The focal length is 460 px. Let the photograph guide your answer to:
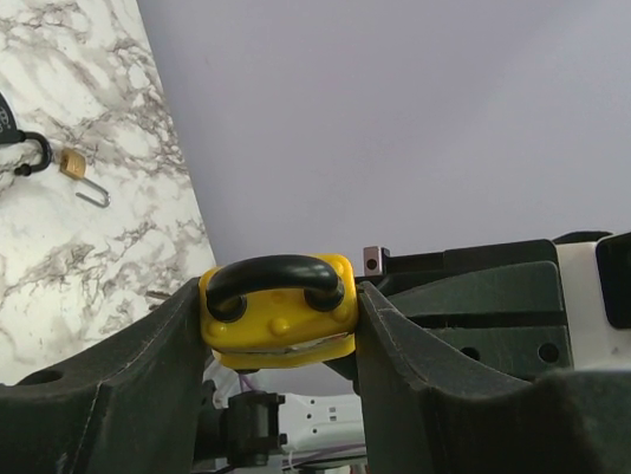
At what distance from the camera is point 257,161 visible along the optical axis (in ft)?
2.718

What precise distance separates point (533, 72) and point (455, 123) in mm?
134

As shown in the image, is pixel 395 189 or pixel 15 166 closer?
pixel 15 166

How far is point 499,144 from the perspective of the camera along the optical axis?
74.5cm

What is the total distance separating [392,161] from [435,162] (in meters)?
0.070

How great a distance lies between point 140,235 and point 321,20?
0.454m

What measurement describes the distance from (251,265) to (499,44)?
0.729 m

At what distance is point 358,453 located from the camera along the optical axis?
2.953 ft

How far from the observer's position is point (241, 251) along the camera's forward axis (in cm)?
87.1

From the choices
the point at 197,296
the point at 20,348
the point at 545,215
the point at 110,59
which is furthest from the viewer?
the point at 545,215

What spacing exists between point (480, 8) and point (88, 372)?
78.8cm

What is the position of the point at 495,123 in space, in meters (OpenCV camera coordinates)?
(0.286, -0.181, 0.739)

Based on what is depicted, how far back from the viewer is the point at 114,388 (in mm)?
68

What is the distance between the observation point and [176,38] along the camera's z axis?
2.648 ft

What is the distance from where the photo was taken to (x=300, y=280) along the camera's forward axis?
118 millimetres

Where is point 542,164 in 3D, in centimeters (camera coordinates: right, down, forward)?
(36.1, -11.5, 73.9)

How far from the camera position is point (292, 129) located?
2.639 feet

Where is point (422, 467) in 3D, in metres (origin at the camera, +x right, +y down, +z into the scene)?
(0.015, 0.031, 0.064)

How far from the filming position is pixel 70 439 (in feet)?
0.183

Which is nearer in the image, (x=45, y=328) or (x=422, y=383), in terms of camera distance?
(x=422, y=383)

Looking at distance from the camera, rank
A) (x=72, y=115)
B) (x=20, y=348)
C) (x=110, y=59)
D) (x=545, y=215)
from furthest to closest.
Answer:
(x=545, y=215) → (x=110, y=59) → (x=72, y=115) → (x=20, y=348)

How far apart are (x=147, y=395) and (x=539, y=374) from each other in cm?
16.6

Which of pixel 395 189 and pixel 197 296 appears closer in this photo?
pixel 197 296
